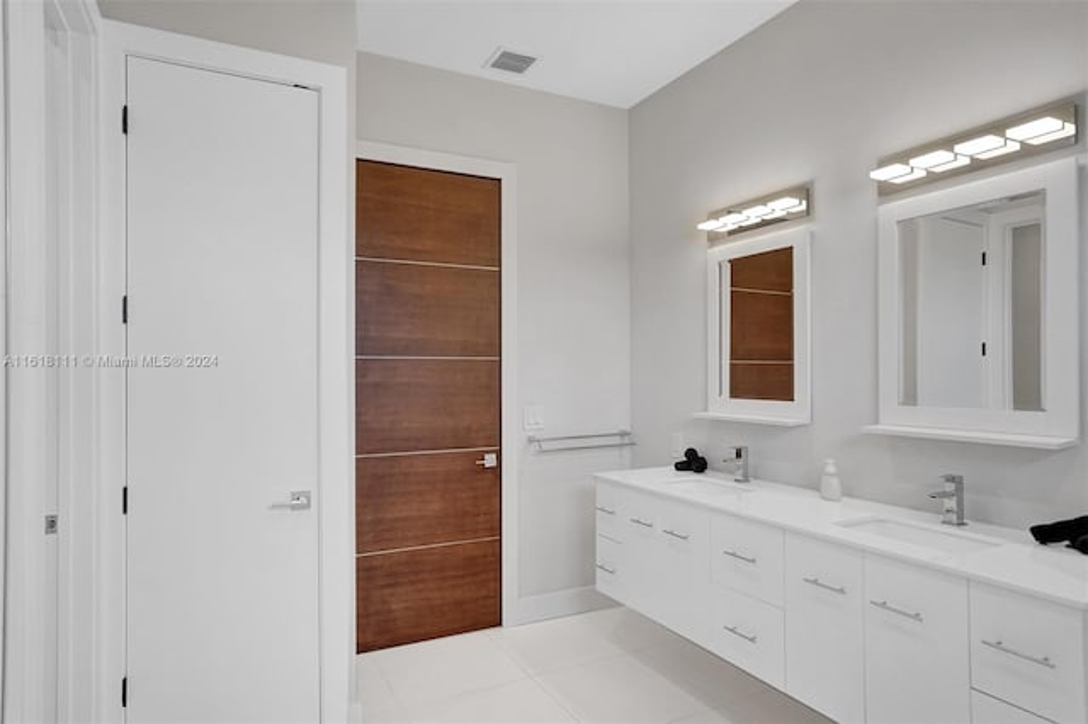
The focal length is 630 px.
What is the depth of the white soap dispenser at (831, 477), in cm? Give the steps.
Edge pixels: (828, 458), (832, 501)
True size ≈ 15.8 cm
Size in the image = √((832 − 828)² + (501 − 458)²) = 43 px
Depth = focal length × true size / size in the image = 630 × 15.8 / 43 = 231.5 cm
